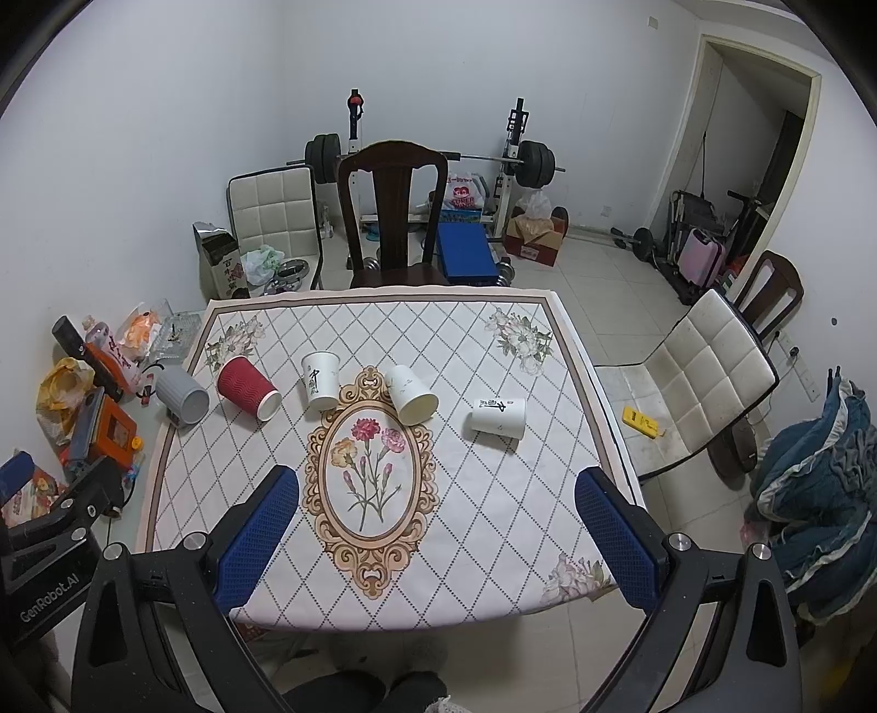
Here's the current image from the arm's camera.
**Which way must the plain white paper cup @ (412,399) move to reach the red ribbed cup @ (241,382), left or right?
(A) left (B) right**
A

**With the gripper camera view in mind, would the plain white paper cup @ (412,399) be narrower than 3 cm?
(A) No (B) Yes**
A

